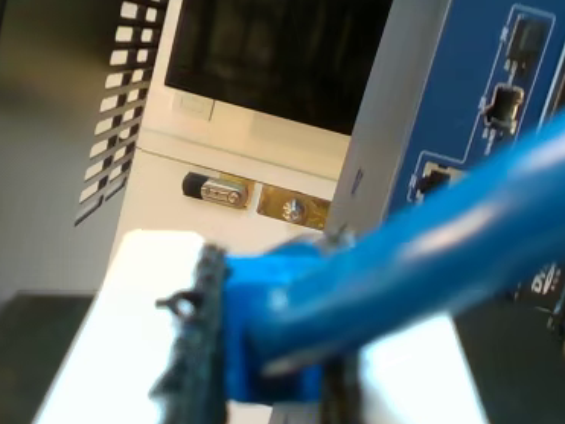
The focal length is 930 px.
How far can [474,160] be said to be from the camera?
0.34 metres

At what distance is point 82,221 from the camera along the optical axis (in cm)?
60.0

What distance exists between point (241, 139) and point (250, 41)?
0.34 meters

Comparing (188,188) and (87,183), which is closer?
(87,183)

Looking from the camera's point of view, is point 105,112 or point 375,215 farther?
point 105,112

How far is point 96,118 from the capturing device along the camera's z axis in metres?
0.57

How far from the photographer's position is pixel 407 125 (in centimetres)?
34.6

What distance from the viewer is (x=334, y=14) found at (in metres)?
2.73

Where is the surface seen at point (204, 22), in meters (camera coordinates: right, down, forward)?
(-0.227, -0.555, 2.769)

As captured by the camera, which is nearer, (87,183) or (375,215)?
(375,215)

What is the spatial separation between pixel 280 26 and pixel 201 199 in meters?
0.64

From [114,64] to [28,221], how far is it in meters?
0.15

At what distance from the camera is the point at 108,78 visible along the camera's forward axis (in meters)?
0.58

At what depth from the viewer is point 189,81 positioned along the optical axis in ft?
9.31

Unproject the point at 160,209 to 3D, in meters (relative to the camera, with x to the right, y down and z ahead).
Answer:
(-0.402, -0.007, 3.069)

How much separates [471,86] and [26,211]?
0.778ft

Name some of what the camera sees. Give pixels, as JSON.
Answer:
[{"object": "cable", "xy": [530, 191]}]

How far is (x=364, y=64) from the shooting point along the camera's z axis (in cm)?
277.4
